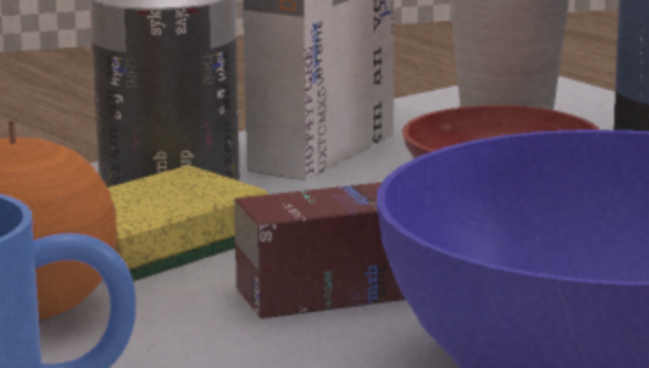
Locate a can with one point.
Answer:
(165, 76)

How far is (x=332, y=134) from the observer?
3.292 ft

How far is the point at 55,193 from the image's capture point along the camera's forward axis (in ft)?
2.51

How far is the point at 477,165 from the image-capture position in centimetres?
78.0

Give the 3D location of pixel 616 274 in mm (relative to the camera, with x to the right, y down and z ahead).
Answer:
(126, 39, 786)

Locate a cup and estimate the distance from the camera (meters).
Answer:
[509,20], 1.019 meters

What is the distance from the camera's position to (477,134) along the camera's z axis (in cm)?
102.1

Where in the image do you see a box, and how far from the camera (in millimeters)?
(318, 4), 970 millimeters

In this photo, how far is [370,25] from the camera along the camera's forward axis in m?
1.02

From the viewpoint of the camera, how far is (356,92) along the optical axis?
102.1cm

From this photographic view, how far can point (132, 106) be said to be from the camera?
92.6 cm

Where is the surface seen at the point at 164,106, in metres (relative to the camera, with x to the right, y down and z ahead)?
(-0.080, -0.039, 0.923)

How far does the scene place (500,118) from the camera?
1024 millimetres
